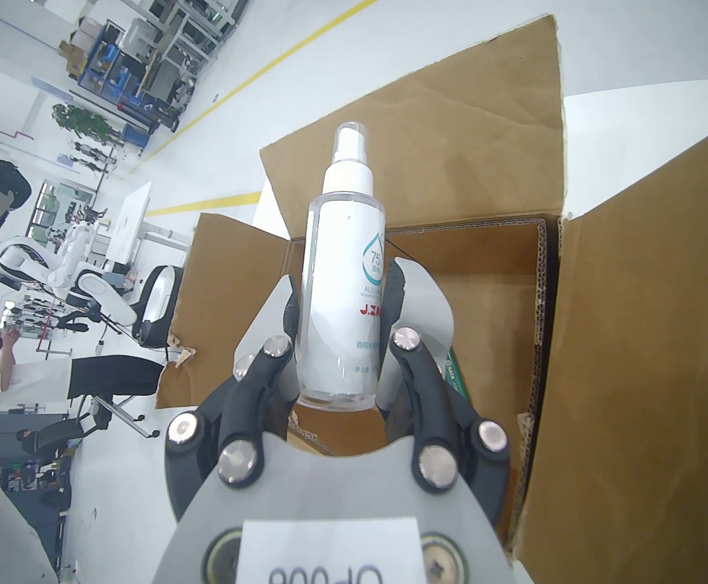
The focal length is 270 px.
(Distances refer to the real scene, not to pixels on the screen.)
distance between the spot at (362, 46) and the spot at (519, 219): 2.08 meters
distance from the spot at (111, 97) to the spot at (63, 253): 4.93 meters
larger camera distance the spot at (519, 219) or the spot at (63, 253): The spot at (63, 253)
